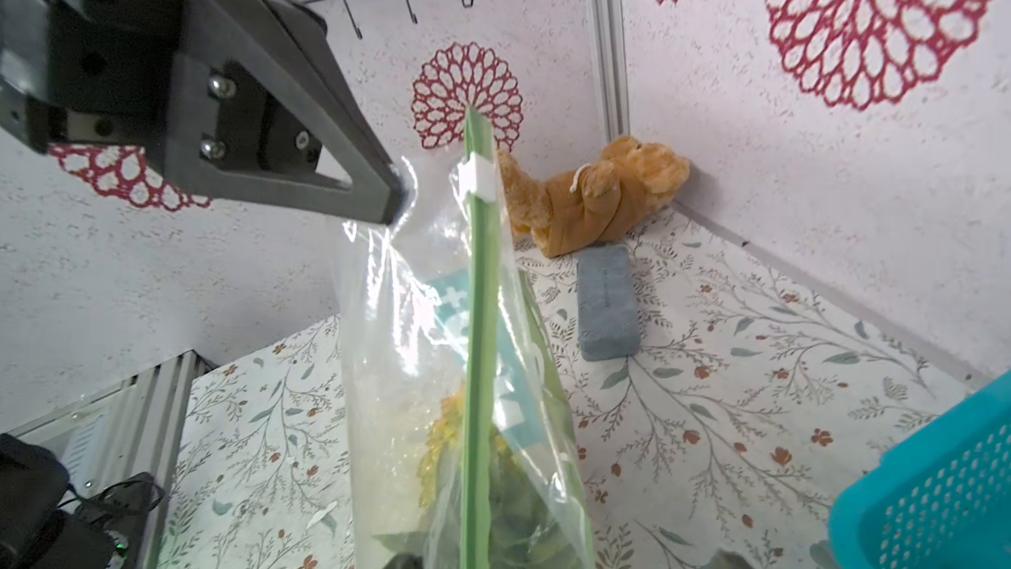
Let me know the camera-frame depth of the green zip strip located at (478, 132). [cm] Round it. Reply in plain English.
I'd say 14 centimeters.
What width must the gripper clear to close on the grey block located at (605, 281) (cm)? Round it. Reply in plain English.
Maybe 7 centimeters.
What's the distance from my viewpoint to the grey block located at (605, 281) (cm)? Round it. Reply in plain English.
Its depth is about 54 centimeters.
